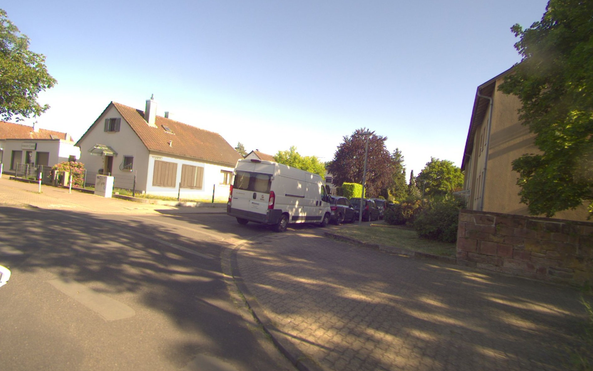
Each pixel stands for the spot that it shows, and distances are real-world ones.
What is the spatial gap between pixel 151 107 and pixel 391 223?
60.9 ft

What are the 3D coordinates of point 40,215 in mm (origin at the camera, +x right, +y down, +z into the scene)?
(-7648, 868, 9182)

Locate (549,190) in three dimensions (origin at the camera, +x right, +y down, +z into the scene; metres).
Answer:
(7.41, 0.14, 8.95)

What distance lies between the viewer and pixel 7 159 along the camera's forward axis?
31.9 metres

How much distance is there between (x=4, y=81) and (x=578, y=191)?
2115 cm

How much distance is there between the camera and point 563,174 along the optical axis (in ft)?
24.8

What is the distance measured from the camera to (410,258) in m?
8.31

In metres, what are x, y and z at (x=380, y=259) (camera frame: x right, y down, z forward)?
(2.13, 1.82, 7.76)

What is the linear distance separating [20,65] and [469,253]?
827 inches

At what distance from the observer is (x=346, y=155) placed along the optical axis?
4935 centimetres

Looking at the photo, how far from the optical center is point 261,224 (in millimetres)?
11088

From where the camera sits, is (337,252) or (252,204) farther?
(252,204)

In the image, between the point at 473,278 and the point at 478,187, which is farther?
the point at 478,187

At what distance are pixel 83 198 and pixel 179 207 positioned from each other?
4.46 metres

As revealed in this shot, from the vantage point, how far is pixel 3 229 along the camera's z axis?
6699mm

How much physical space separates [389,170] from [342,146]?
845 cm

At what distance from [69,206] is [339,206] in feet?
40.6

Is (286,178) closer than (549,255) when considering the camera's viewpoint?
No

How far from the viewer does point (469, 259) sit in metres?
7.75

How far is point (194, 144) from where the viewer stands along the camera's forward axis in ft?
81.6

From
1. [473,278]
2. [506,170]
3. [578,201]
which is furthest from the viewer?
[506,170]

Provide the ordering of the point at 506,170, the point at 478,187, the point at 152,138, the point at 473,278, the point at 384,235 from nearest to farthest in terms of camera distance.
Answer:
the point at 473,278, the point at 384,235, the point at 506,170, the point at 478,187, the point at 152,138

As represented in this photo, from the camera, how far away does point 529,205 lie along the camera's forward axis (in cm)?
1126
